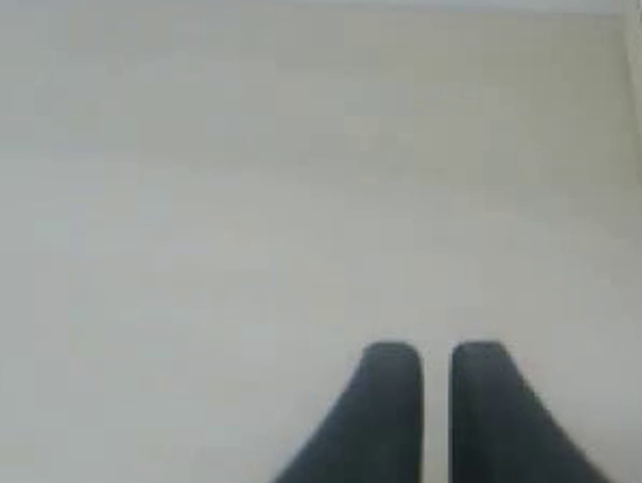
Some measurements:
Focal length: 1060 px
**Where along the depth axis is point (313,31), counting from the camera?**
24.6 in

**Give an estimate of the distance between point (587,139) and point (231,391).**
9.2 in

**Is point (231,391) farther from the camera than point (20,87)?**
no

